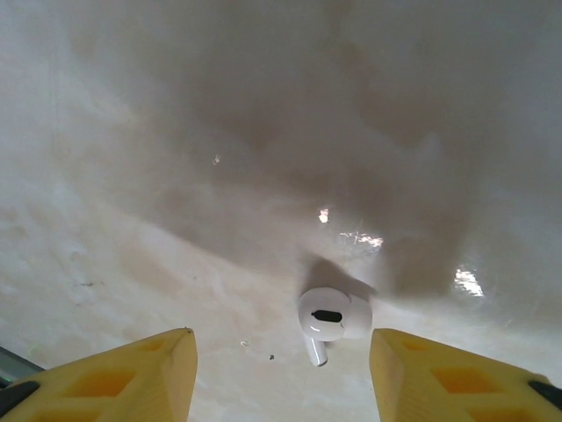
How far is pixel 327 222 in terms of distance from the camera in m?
0.10

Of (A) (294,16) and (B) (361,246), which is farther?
(B) (361,246)

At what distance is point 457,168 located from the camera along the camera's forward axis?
0.08 metres

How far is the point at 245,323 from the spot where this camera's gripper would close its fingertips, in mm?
34

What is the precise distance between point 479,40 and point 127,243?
0.12 meters

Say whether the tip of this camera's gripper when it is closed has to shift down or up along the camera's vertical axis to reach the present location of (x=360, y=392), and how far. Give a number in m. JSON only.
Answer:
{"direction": "down", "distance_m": 0.030}

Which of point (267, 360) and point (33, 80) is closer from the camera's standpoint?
point (33, 80)

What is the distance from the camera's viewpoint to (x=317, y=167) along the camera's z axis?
0.299 feet

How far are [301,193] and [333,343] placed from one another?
0.06m

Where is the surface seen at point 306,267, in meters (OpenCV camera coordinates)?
(0.008, 0.016, 0.106)

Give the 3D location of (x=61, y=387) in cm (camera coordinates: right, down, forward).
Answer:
(-4.0, 3.2, 6.3)

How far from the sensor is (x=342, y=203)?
0.09 metres

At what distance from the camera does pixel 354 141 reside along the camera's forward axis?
8.6cm

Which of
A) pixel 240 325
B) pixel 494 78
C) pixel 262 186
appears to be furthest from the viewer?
pixel 240 325

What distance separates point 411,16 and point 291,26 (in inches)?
1.01

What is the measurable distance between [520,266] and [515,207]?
1.8cm

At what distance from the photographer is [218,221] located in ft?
0.35

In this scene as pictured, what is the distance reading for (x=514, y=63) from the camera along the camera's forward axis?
0.231ft

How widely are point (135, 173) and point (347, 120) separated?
0.07 m

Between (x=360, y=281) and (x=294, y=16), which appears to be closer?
(x=294, y=16)

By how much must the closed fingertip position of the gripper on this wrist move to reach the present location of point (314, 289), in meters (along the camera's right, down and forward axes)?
(0.010, -0.012, 0.014)

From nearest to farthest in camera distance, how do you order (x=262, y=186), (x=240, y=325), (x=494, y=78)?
(x=494, y=78) < (x=262, y=186) < (x=240, y=325)

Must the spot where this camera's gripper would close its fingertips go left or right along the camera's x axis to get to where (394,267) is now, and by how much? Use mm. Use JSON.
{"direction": "right", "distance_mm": 32}

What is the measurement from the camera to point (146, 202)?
0.364 ft

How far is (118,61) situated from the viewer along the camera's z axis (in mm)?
92

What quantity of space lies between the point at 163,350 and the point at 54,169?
7.7 cm

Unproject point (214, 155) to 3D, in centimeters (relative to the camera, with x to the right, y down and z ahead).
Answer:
(-1.9, -1.7, 9.7)
